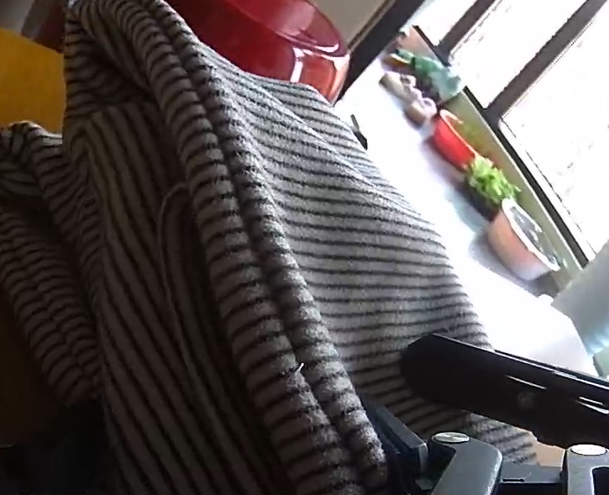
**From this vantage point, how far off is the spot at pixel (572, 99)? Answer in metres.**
2.82

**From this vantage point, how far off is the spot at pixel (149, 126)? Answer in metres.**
0.14

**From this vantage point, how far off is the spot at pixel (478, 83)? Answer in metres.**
3.39

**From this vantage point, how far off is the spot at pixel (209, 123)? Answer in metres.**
0.13

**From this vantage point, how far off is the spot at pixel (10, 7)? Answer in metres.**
0.64

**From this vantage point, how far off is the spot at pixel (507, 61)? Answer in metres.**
3.24

